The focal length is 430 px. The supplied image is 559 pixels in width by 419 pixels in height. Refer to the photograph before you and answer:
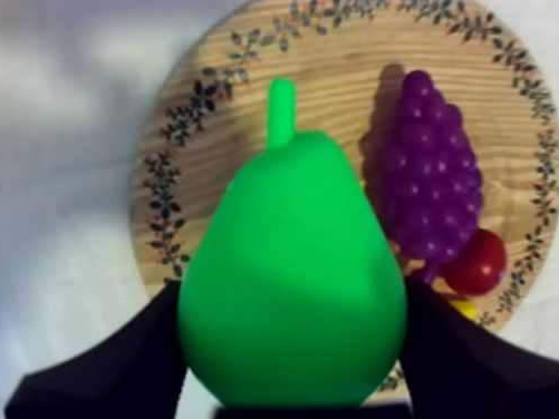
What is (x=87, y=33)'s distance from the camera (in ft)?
0.768

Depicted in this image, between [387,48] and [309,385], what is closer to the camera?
[309,385]

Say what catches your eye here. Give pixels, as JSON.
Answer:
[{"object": "pear", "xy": [292, 279]}]

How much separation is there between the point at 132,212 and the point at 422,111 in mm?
188

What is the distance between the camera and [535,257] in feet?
1.045

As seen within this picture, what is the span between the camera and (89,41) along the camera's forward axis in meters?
0.236

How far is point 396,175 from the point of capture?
250 millimetres

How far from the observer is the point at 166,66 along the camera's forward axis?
248 millimetres

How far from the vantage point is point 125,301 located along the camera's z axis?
29.2 centimetres

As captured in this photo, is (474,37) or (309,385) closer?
(309,385)

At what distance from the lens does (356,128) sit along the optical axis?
27.3cm

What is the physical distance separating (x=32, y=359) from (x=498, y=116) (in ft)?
1.335

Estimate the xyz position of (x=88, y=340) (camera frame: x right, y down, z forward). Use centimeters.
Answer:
(-14.7, 10.0, 29.8)

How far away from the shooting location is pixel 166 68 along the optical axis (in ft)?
0.816

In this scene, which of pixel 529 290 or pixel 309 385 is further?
pixel 529 290

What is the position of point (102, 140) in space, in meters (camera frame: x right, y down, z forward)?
(-0.113, -0.044, 0.257)

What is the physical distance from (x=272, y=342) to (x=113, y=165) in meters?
0.202

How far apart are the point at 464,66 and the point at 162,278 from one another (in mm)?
251
